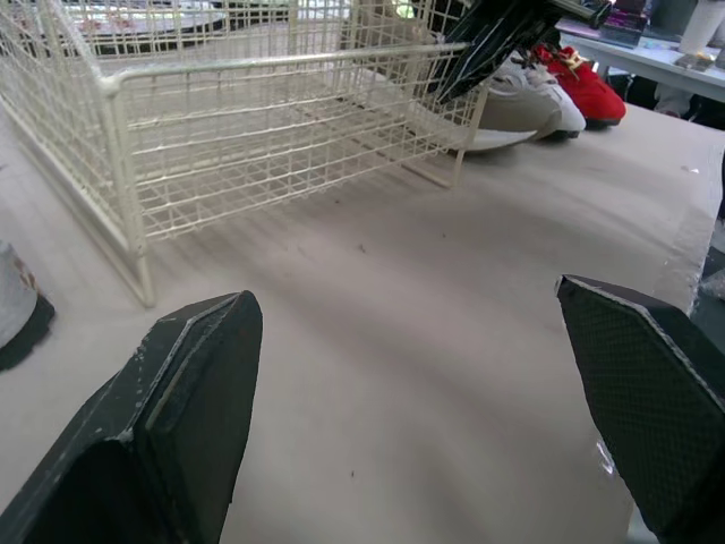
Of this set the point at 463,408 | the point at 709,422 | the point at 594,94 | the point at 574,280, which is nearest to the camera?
the point at 709,422

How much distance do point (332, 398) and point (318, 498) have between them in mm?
39

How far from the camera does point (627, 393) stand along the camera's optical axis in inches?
2.96

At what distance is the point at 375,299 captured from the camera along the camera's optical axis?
227 mm

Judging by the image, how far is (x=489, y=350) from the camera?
206 mm

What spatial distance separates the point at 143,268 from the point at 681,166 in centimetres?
51.5

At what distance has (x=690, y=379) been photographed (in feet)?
0.200

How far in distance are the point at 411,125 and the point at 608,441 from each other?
297 mm

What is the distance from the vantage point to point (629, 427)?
0.074 m

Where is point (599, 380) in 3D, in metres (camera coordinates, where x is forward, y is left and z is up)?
(0.085, -0.045, -0.021)

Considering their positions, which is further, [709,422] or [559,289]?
[559,289]

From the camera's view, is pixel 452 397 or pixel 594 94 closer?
pixel 452 397

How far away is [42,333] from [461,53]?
10.99 inches

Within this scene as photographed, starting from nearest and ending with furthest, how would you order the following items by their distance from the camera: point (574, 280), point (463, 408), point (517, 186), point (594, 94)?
point (574, 280)
point (463, 408)
point (517, 186)
point (594, 94)

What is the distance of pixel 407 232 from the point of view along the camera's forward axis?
28.5 cm

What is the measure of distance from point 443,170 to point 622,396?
1.010ft

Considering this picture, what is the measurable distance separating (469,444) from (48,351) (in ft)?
0.555

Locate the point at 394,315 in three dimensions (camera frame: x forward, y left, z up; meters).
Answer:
(0.219, -0.014, -0.022)

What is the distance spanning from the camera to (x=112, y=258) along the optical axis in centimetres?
22.7

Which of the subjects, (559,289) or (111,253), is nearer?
(559,289)

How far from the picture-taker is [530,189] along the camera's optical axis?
14.39 inches

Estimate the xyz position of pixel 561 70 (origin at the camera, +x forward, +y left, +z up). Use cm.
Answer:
(51.5, -22.6, 23.0)

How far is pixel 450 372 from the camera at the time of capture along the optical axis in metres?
0.193
